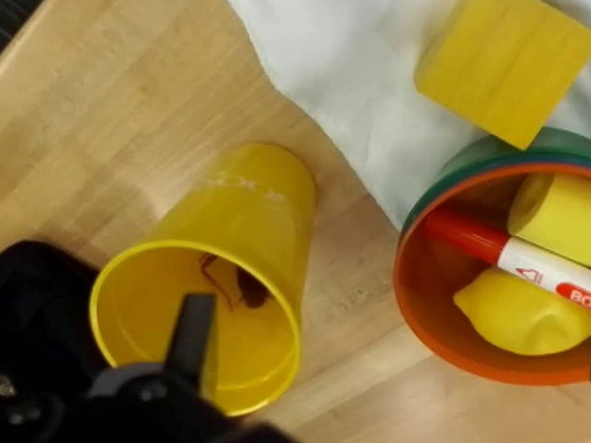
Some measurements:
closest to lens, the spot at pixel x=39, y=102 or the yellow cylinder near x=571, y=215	The yellow cylinder near x=571, y=215.
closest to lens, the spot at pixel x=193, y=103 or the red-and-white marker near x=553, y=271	The red-and-white marker near x=553, y=271.
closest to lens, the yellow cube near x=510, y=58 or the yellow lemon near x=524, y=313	The yellow cube.
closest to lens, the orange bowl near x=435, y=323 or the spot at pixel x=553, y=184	The spot at pixel x=553, y=184.
